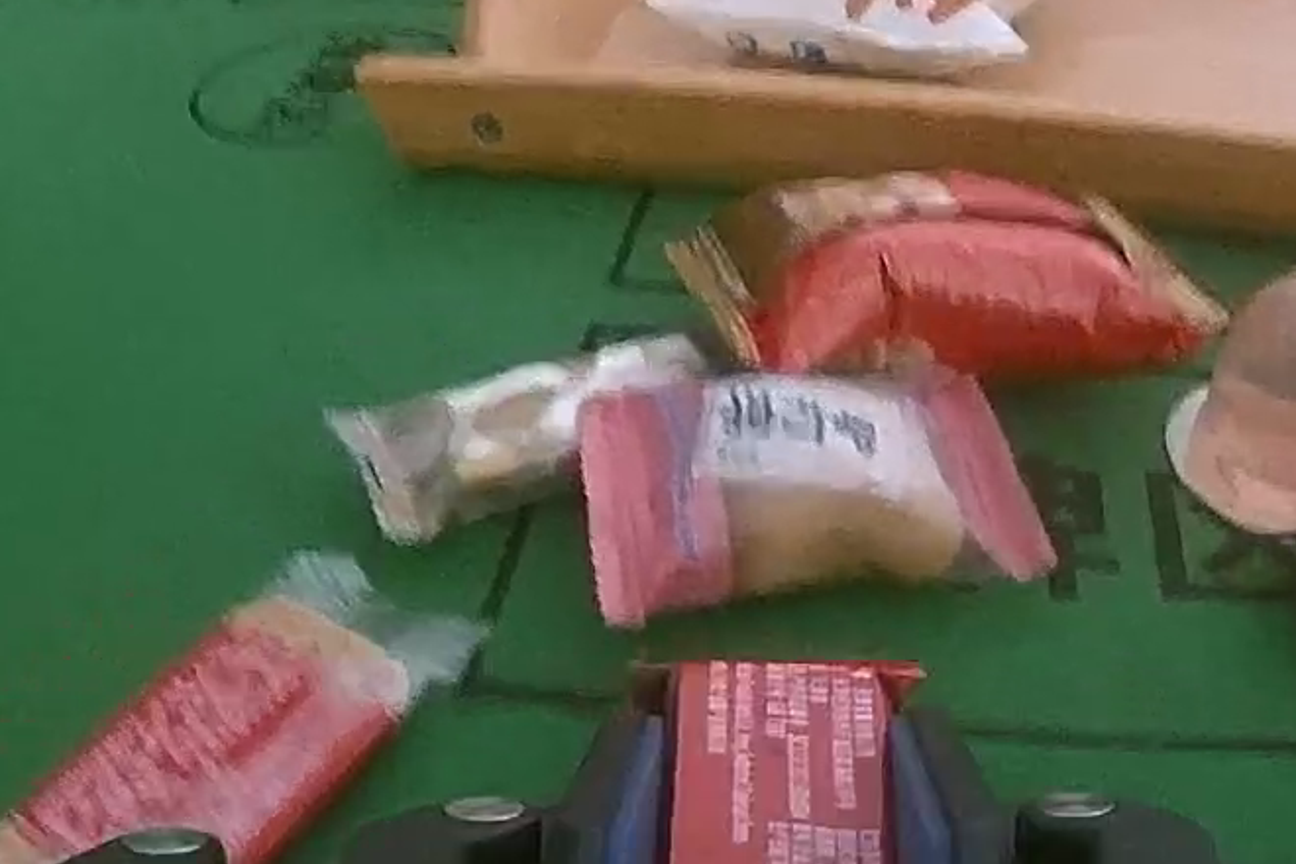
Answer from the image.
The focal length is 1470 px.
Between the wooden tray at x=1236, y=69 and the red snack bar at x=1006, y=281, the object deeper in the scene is the wooden tray.
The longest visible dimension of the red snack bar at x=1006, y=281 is 9 cm.
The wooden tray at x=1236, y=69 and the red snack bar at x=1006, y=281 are 17 cm apart.
